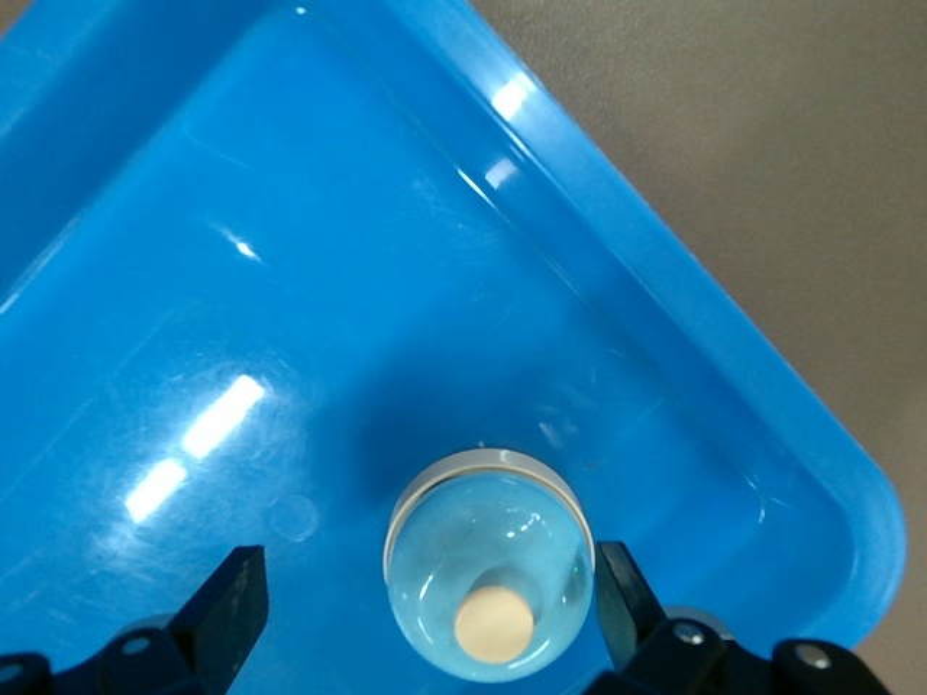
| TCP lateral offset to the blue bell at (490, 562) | 1.7 centimetres right |
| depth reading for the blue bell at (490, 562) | 14.5 centimetres |
